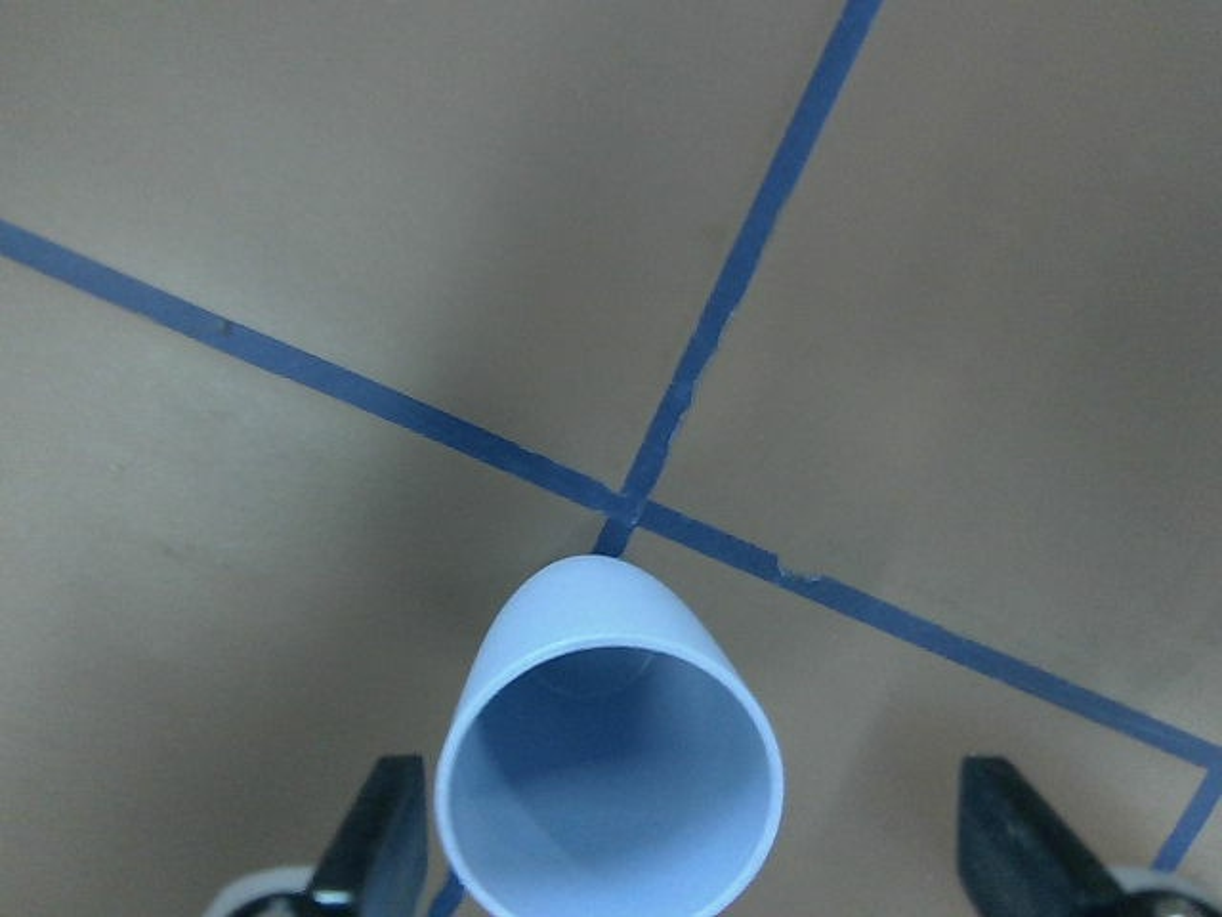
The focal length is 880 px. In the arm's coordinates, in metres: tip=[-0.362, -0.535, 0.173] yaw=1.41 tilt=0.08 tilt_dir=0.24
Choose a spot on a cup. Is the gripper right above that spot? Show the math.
Cup: pixel (611, 767)
Going straight down, the gripper lands at: (656, 638)
Offset right in the picture ≈ -0.011 m
Offset up in the picture ≈ -0.063 m
Picture right, in the arm's axes = (cos(yaw), sin(yaw)) = (cos(1.41), sin(1.41)) = (0.160, 0.987)
Picture up, in the arm's axes = (-sin(yaw), cos(yaw)) = (-0.987, 0.160)
Move = offset right × picture right + offset up × picture up = -0.011 × (0.160, 0.987) + (-0.063) × (-0.987, 0.160) = (0.060, -0.021) m
New position = tip + move = (-0.362, -0.535) + (0.060, -0.021) = (-0.302, -0.556) m
Length of the move = √(0.060² + (-0.021)²) = 0.064 m
Lined up (within 0.02 m)? 0.064 ≥ 0.02, so no
